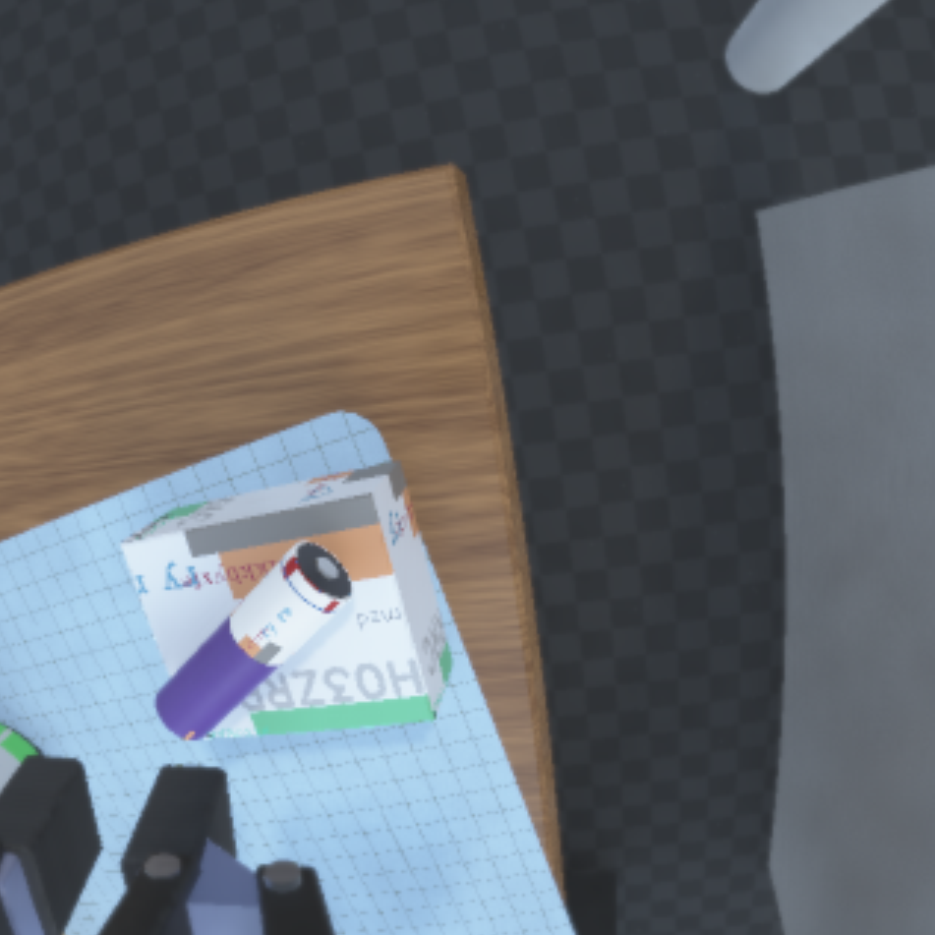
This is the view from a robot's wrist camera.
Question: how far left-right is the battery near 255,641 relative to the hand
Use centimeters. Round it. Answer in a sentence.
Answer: The left-right offset of the battery near 255,641 with respect to the end effector is 1 cm right.

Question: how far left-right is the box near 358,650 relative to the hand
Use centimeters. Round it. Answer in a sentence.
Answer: The left-right offset of the box near 358,650 with respect to the end effector is 4 cm right.

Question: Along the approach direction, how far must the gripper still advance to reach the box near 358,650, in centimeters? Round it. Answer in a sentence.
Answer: Along where the gripper points, the separation between its tips and the box near 358,650 is 8 cm.

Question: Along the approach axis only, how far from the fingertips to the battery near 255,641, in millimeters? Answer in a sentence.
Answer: The remaining forward travel before the fingers are even with the battery near 255,641 is 69 mm.

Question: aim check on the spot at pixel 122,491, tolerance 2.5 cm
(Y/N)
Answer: N

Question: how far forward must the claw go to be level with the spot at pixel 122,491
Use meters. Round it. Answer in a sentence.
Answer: Along the gripper's pointing direction, the spot at pixel 122,491 lies ahead of the fingertips by 0.13 m.

